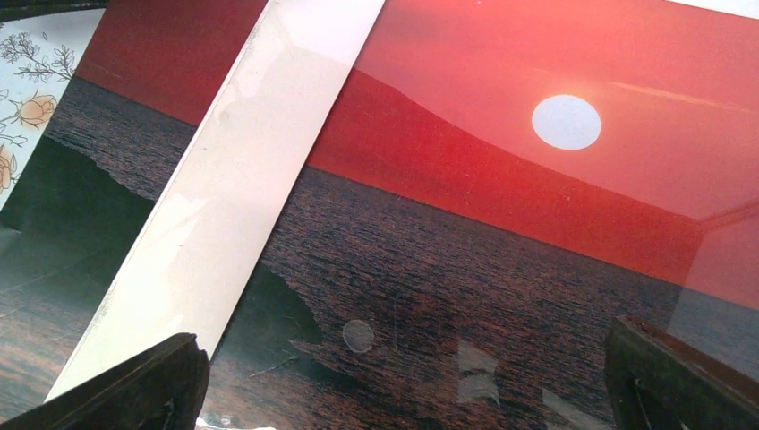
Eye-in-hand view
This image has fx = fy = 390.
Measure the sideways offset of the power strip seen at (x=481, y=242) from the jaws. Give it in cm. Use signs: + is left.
Not in frame.
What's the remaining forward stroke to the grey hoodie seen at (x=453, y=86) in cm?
Not visible.
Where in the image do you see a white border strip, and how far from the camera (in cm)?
(x=224, y=179), 16.1 cm
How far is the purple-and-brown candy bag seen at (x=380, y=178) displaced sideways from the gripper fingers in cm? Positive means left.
Purple-and-brown candy bag not found.
